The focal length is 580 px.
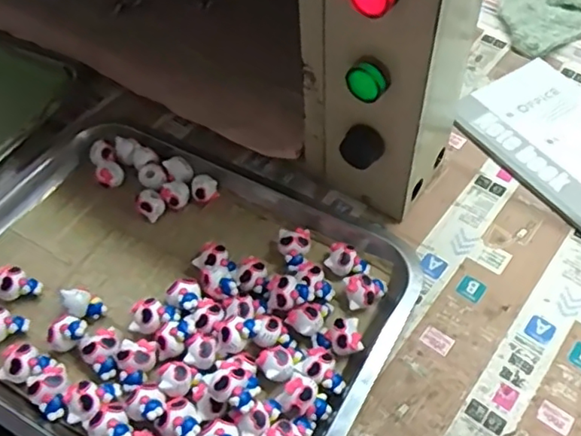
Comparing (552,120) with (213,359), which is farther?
(552,120)

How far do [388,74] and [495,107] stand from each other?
21.5 cm

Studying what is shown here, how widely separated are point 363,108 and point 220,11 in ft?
1.07

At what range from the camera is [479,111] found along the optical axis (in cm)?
55.6

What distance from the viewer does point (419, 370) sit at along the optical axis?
41.6 centimetres

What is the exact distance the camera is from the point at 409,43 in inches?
14.02

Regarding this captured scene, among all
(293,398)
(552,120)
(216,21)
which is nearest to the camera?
(293,398)

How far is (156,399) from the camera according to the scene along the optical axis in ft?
1.27

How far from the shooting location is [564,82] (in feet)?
1.90

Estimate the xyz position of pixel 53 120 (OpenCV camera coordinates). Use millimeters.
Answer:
(-226, -94, 577)

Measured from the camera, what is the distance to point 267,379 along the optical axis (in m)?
0.40

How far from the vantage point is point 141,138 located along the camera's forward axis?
0.53 meters

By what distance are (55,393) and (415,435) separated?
9.58 inches

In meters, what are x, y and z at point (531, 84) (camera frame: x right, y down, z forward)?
(0.246, -0.136, 0.578)

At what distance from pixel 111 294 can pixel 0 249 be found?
104 millimetres

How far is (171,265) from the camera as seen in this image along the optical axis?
0.48 m

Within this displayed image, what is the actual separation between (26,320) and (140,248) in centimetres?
9.8

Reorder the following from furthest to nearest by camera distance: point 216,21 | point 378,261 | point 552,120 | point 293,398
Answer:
point 216,21, point 552,120, point 378,261, point 293,398

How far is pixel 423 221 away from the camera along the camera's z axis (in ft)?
1.61

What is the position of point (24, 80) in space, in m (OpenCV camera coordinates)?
(-0.285, -0.148, 0.649)

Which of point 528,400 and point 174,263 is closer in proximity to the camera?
point 528,400

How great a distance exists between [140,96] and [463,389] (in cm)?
40.9

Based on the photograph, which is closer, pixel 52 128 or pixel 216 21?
pixel 52 128
